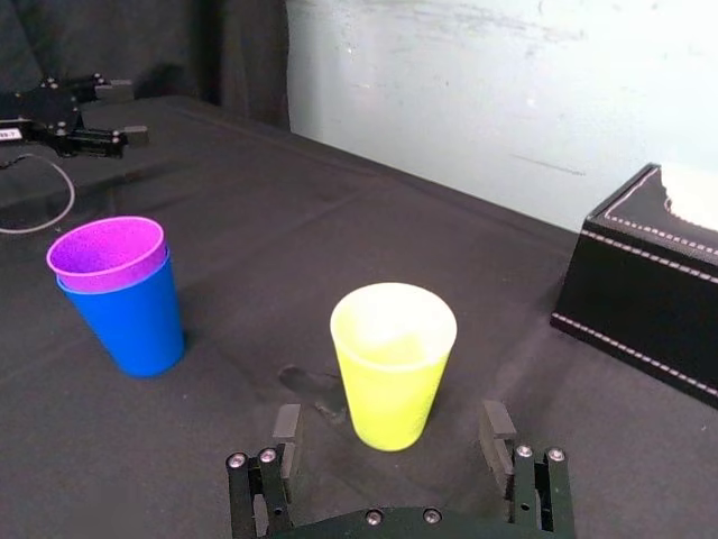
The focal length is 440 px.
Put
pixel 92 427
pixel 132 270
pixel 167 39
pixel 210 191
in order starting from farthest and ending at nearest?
1. pixel 167 39
2. pixel 210 191
3. pixel 92 427
4. pixel 132 270

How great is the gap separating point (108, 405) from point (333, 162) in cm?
41.2

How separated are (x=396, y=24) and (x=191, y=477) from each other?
0.792 metres

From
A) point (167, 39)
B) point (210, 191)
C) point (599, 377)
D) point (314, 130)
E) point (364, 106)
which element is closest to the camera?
point (599, 377)

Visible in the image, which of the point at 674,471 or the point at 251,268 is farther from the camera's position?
the point at 251,268

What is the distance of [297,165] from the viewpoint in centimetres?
58.6

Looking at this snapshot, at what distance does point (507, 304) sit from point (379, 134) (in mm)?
653

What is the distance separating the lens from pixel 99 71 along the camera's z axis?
786 millimetres

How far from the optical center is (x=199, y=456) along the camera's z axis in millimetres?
254

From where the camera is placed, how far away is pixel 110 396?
0.288 meters

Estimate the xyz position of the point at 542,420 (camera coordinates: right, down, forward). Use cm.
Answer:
(11.2, 9.0, 27.4)

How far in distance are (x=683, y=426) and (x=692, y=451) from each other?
0.059ft

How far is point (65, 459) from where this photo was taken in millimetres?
253

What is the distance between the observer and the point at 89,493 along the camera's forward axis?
0.237 metres

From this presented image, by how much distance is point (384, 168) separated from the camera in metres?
0.576

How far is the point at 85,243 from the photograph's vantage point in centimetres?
27.6

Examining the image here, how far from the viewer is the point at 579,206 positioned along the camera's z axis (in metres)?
0.692

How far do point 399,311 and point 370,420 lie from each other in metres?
0.061

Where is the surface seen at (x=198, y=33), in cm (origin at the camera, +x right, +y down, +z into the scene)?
(-31.1, -45.9, 82.6)

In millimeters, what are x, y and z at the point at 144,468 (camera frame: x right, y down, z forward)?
(-124, 109, 248)

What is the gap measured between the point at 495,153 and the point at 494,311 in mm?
482

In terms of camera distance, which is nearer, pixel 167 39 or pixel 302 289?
pixel 302 289

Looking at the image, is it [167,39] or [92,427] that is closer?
[92,427]
